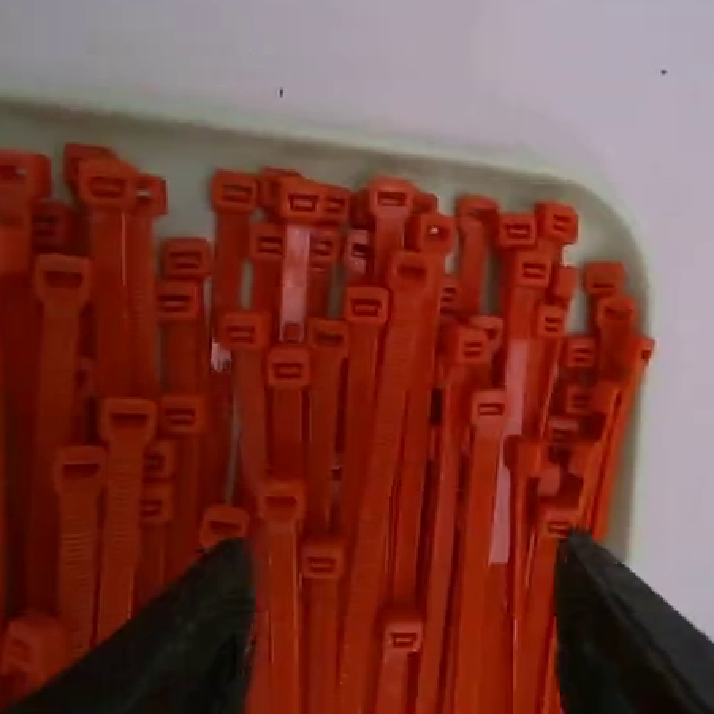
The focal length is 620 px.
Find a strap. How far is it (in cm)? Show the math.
Position in the image: (81, 464)
Opposite edges: (67, 631), (82, 445)
Apparent size = √((82 − 67)² + (631 − 445)²) = 187 px
True size ≈ 3.6 cm
Distance = focal length × true size ÷ apparent size = 620 × 3.6 ÷ 187 = 11.9 cm
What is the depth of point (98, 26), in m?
0.124
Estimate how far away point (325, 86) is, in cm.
14.0
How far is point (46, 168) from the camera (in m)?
0.114
